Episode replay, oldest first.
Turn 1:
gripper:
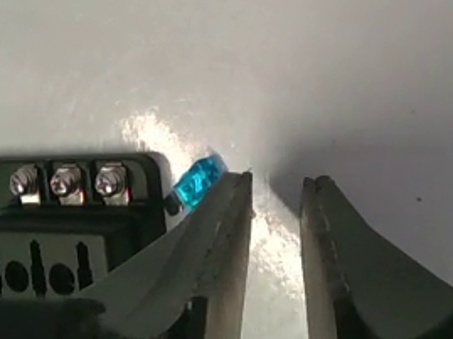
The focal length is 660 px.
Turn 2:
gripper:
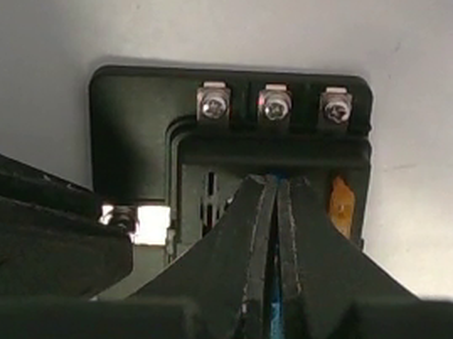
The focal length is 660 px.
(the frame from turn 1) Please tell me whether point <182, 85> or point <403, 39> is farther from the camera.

Point <182, 85> is further away.

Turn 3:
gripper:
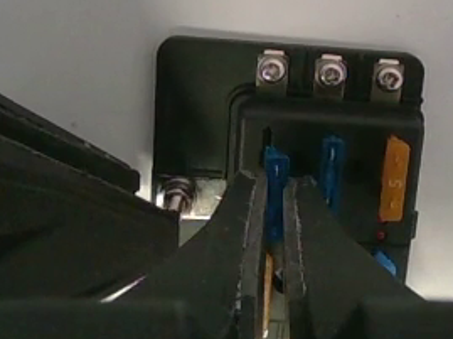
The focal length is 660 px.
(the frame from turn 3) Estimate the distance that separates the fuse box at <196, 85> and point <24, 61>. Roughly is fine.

Around 0.05 m, point to point.

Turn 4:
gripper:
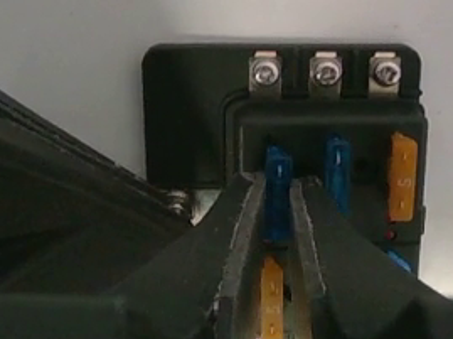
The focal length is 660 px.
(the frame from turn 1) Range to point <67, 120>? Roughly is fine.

0.19 m or so.

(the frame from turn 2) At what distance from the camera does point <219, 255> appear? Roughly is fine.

I'd estimate 0.10 m.

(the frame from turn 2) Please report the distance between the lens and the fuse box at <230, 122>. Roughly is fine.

It's roughly 0.16 m from the lens.

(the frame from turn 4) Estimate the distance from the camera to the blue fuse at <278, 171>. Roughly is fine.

Close to 0.15 m.

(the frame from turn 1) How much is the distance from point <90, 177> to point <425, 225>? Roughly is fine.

Just about 0.09 m.

